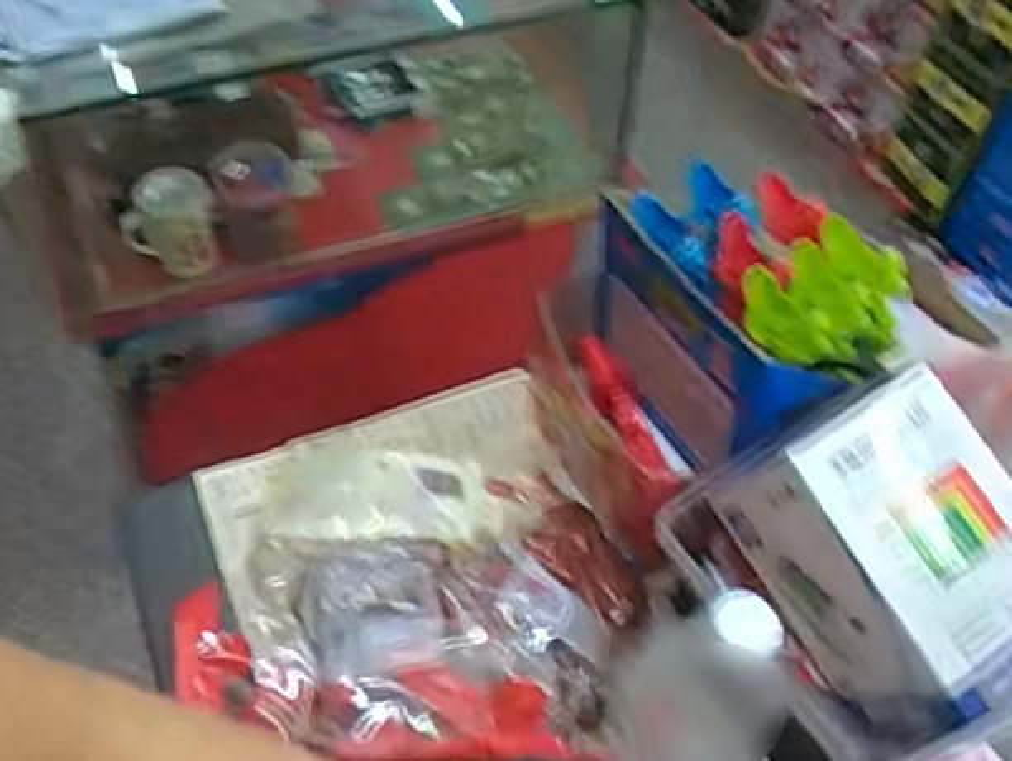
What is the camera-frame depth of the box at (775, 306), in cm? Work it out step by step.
Edge pixels: (688, 164), (843, 392)
Physical size across the line of sight ≈ 19.0 cm
Size in pixels = √((843 − 688)² + (392 − 164)²) = 276 px
Focal length ≈ 990 px
Distance = focal length × physical size / size in pixels = 990 × 19.0 / 276 = 68.2 cm
